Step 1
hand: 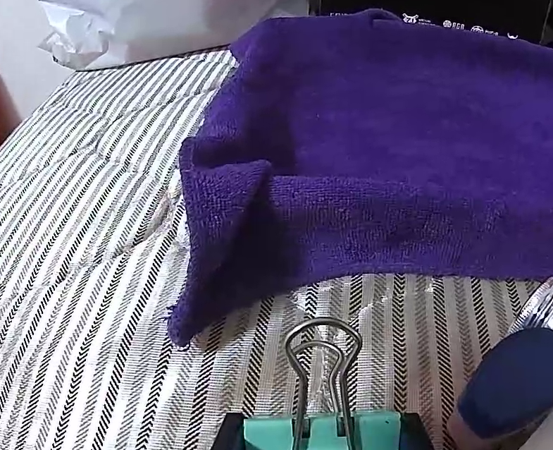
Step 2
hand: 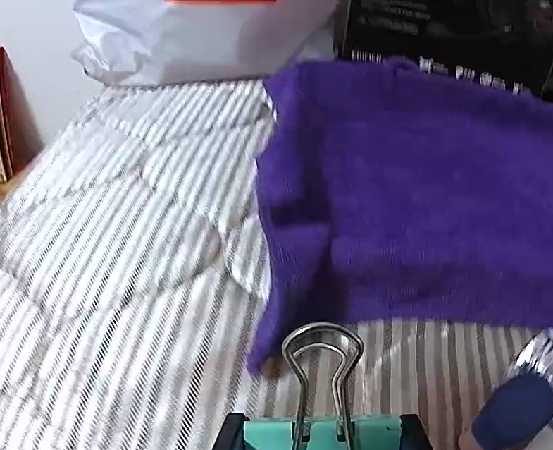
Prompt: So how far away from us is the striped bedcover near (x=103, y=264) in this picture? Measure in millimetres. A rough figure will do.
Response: Estimated at 217 millimetres.

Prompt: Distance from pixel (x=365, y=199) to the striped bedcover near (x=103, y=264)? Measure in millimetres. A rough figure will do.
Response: My estimate is 149 millimetres.

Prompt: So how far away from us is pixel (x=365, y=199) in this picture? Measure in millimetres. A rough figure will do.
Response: I'd estimate 246 millimetres.

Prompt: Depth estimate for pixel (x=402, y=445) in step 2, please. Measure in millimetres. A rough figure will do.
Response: It's roughly 94 millimetres from the lens.

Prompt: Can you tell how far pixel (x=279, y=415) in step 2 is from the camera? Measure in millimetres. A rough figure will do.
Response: It's roughly 156 millimetres from the lens.

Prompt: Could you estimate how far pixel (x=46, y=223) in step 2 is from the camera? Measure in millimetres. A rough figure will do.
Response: About 243 millimetres.

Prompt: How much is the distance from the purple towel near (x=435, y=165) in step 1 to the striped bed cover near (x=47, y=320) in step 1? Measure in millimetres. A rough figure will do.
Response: Around 187 millimetres.

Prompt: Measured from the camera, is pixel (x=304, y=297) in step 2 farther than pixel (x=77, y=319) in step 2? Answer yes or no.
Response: no

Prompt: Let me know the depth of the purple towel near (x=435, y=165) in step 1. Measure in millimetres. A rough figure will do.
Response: The depth is 201 millimetres.

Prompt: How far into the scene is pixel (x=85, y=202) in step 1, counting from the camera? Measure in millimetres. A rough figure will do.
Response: The depth is 209 millimetres.

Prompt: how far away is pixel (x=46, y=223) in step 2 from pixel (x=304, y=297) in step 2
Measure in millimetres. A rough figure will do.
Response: I'd say 178 millimetres.

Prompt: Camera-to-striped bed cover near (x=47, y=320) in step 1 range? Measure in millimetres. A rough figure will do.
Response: That's 154 millimetres.

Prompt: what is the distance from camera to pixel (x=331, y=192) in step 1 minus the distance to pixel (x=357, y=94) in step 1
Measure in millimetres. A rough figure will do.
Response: Something like -117 millimetres.

